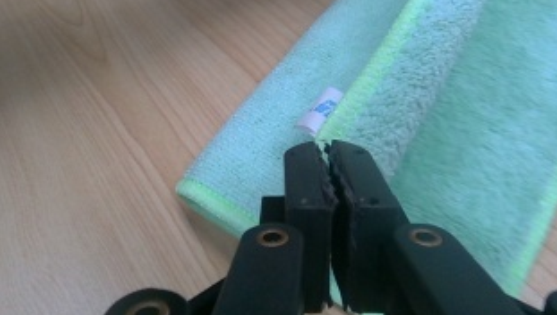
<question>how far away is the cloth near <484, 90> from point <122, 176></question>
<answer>Around 0.177m.</answer>
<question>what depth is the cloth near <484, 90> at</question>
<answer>I'd estimate 0.183m.</answer>
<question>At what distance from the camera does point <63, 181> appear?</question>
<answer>0.189m, roughly.</answer>
